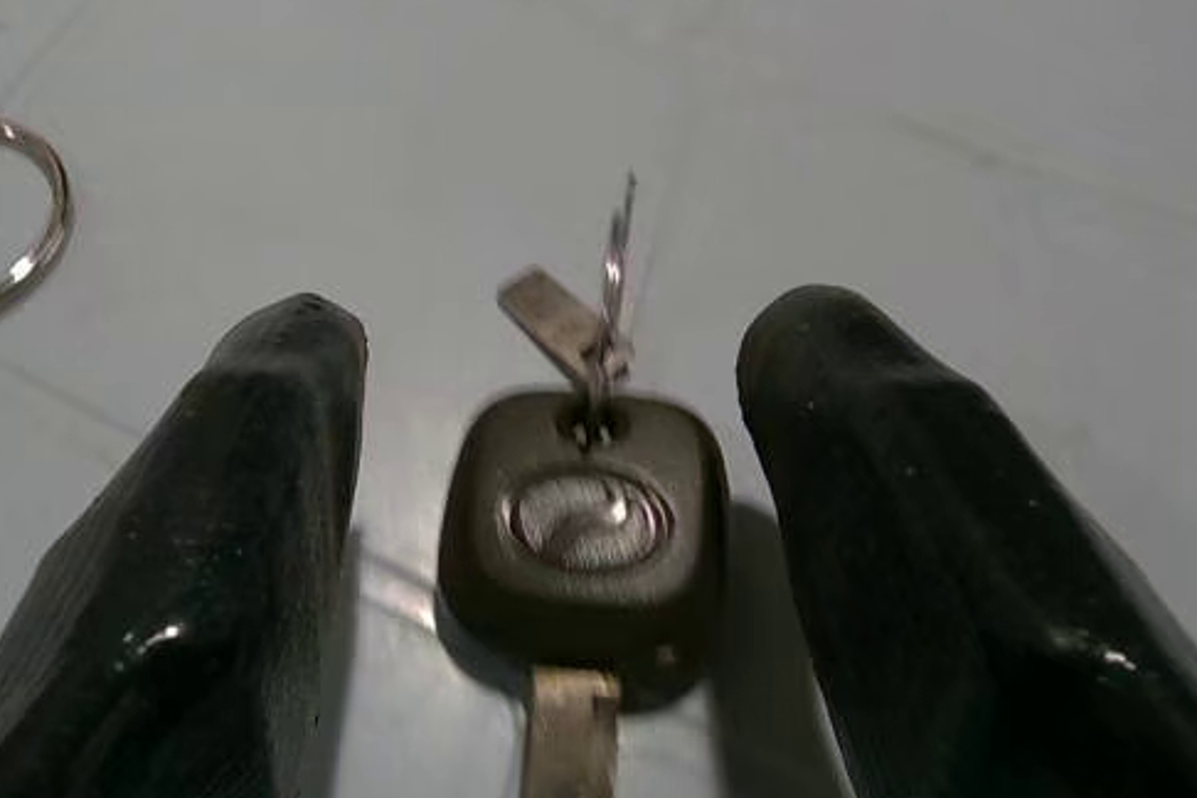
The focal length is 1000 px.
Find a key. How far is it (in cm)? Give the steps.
Position in the image: (582, 555)
Edges: (467, 631), (708, 645)
Span in pixels = √((708 - 467)² + (645 - 631)²) = 241 px
Physical span ≈ 2.6 cm
Depth = focal length × physical span / span in pixels = 1000 × 2.6 / 241 = 10.8 cm
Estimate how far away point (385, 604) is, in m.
0.115
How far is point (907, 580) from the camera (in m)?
0.066
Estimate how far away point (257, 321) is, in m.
0.101
